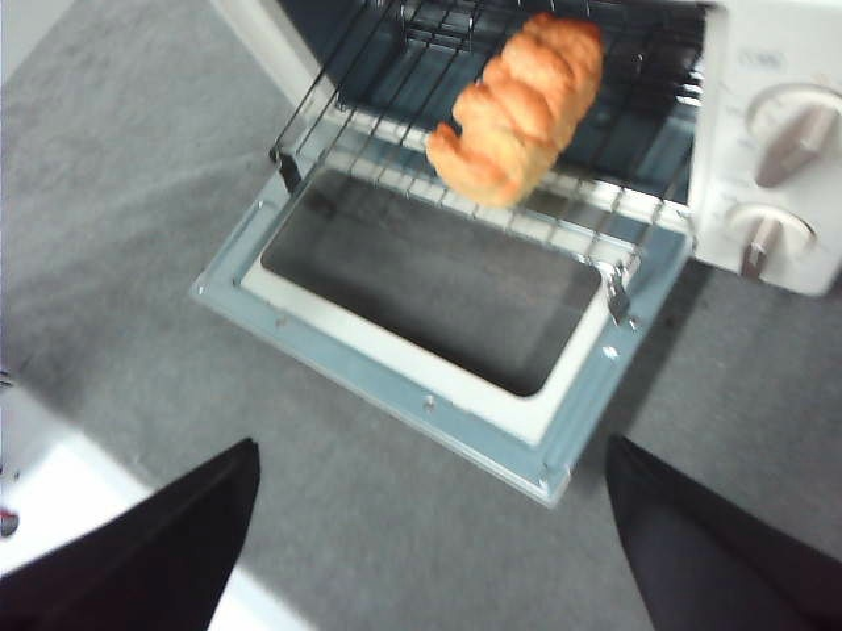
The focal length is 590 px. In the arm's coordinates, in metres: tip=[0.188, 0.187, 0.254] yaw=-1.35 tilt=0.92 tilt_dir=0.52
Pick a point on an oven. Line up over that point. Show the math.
Oven: at (492, 325)
Spot straight below the gripper: (592, 566)
Gap right in the picture: about -0.044 m
Gap up in the picture: about 0.144 m
Picture right, in the arm's axes = (cos(yaw), sin(yaw)) = (cos(-1.35), sin(-1.35)) = (0.219, -0.976)
Picture up, in the arm's axes = (-sin(yaw), cos(yaw)) = (0.976, 0.219)
Move = gap right * picture right + gap up * picture up = -0.044 * (0.219, -0.976) + 0.144 * (0.976, 0.219) = (0.131, 0.074) m
New position = tip + move = (0.188, 0.187) + (0.131, 0.074) = (0.319, 0.261) m
Distance to move = sqrt(0.131^2 + 0.074^2) = 0.150 m
Lined up before moving (within 0.02 m)? 0.150 >= 0.02, so no
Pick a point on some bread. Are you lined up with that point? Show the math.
Bread: at (519, 117)
Spot straight below the gripper: (592, 566)
Gap right in the picture: about 0.006 m (as if seen from straight overhead; perspective puts the point's pixel left of the landing spot)
Gap up in the picture: about 0.199 m
Picture right, in the arm's axes = (cos(yaw), sin(yaw)) = (cos(-1.35), sin(-1.35)) = (0.219, -0.976)
Picture up, in the arm's axes = (-sin(yaw), cos(yaw)) = (0.976, 0.219)
Move = gap right * picture right + gap up * picture up = 0.006 * (0.219, -0.976) + 0.199 * (0.976, 0.219) = (0.196, 0.038) m
New position = tip + move = (0.188, 0.187) + (0.196, 0.038) = (0.384, 0.225) m
Distance to move = sqrt(0.196^2 + 0.038^2) = 0.200 m
Lined up (within 0.02 m)? 0.200 >= 0.02, so no
